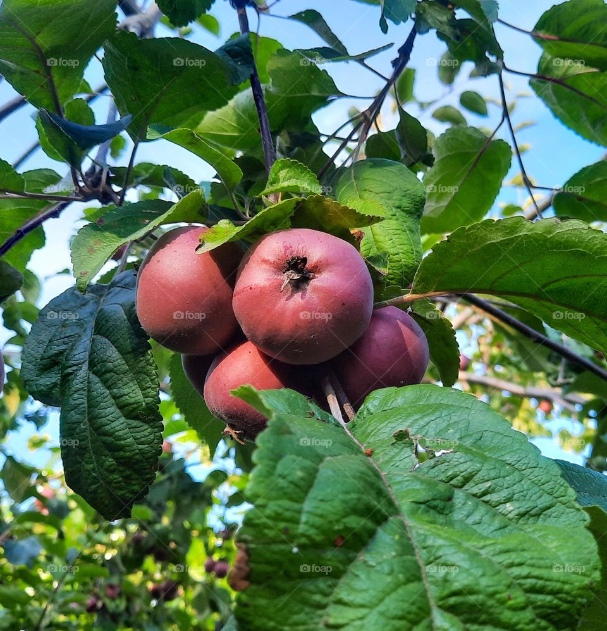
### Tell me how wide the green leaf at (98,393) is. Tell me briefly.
It's about 1.8 inches across.

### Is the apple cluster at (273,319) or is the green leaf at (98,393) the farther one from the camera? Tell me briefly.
The green leaf.

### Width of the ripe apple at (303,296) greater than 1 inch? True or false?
True

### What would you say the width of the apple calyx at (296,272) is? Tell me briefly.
Looks like 0.4 inches.

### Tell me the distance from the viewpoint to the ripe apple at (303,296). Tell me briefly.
Estimated at 11.9 inches.

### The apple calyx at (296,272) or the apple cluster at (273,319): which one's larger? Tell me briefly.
bigger is the apple cluster

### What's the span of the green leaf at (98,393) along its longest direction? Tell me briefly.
It measures roughly 3.4 inches.

